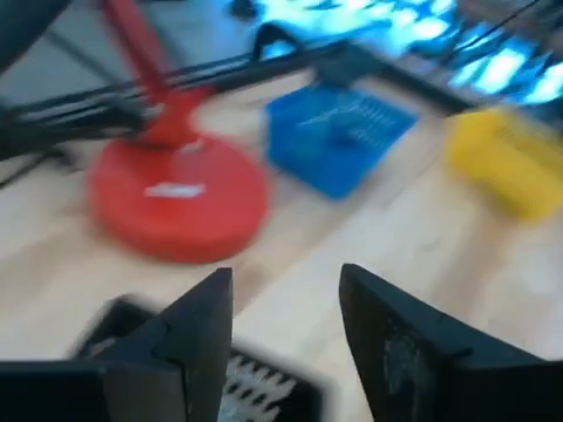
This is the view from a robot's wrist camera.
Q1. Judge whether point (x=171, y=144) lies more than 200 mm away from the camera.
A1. Yes

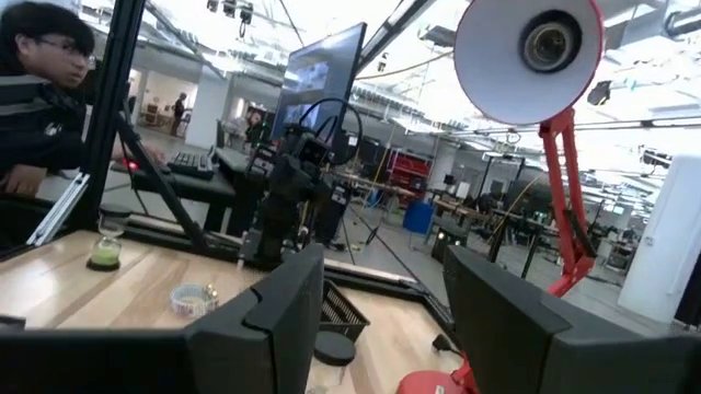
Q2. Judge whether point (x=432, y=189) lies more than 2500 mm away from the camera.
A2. Yes

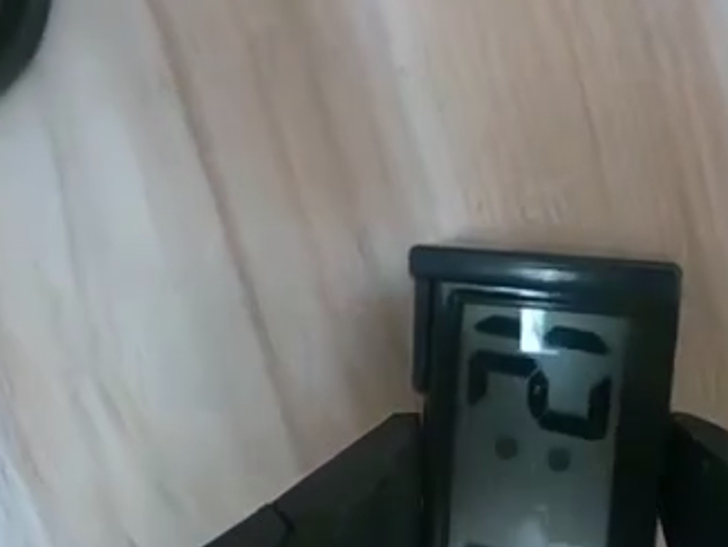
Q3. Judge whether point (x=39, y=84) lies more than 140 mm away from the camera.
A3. No

